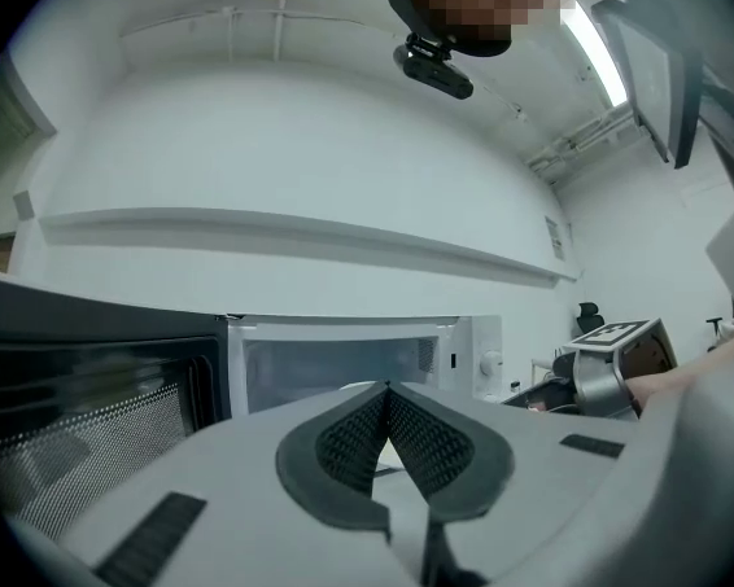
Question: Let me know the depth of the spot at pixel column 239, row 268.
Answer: 86 cm

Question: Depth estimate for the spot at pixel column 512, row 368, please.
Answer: 132 cm

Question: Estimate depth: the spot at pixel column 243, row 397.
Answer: 21 cm

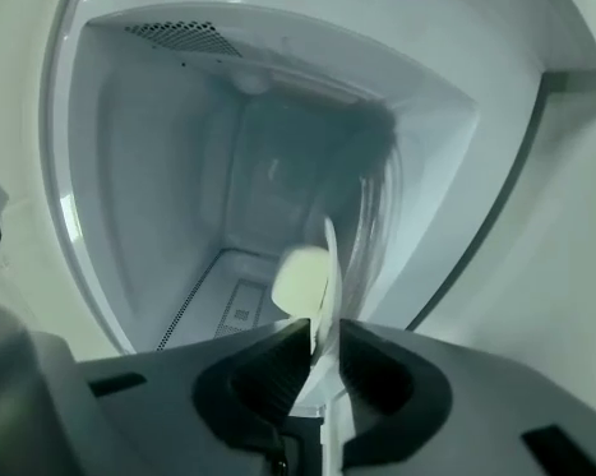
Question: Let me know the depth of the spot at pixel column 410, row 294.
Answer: 9 cm

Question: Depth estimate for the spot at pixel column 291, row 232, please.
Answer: 37 cm

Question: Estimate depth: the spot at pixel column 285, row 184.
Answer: 32 cm

